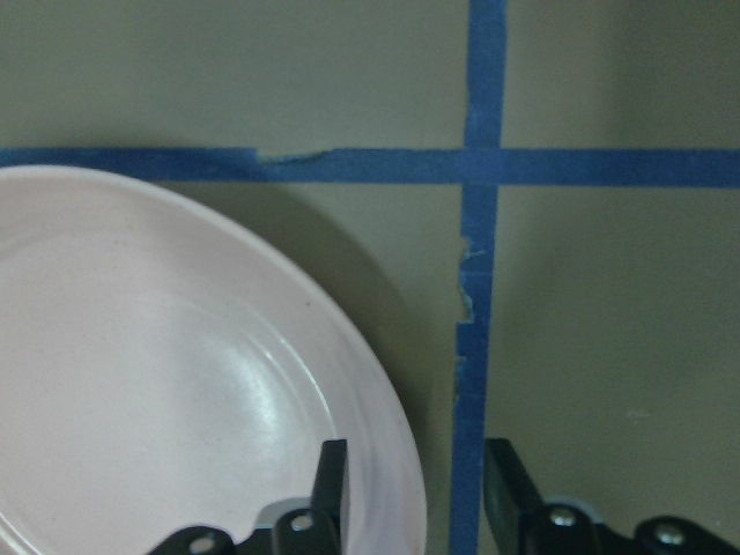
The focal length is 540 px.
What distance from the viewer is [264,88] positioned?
150 mm

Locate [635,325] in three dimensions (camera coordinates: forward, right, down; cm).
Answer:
(15.5, 7.6, 1.3)

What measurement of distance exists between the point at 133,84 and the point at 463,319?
0.118 m

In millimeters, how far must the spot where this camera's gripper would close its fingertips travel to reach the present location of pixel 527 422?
39

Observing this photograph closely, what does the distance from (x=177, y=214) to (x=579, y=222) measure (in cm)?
11.4

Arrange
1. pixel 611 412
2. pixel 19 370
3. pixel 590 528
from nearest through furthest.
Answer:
pixel 590 528 < pixel 611 412 < pixel 19 370

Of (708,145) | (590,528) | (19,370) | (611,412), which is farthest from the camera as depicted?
(19,370)

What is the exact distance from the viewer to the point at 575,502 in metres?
0.172

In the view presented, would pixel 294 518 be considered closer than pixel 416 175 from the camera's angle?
Yes

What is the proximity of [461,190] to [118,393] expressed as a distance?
0.132 m

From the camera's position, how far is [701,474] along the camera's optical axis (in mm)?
165

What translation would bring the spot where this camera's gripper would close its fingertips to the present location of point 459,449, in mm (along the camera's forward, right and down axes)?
(15, 16, -2)

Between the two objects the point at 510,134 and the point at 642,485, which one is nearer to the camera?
the point at 510,134

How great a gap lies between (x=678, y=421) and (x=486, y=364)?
6.0 cm

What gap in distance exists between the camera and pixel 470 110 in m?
0.144

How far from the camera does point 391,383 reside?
17.1cm

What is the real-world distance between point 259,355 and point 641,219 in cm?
12.0

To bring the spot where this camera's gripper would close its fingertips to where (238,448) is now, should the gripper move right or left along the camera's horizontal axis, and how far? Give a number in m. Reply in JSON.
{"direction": "left", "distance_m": 0.058}

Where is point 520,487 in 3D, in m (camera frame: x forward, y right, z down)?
(0.128, 0.035, 0.049)

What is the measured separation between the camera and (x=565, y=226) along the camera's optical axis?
0.149 meters

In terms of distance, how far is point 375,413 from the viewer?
0.169 m

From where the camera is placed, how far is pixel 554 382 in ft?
0.536

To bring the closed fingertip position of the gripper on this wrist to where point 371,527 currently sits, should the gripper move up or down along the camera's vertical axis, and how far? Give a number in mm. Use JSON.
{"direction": "down", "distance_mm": 26}

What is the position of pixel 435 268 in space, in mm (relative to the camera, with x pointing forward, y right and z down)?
(158, 18, -3)

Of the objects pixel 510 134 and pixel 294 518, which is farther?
pixel 510 134

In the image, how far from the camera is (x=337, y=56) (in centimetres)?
14.5

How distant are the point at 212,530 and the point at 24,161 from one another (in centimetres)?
13.0
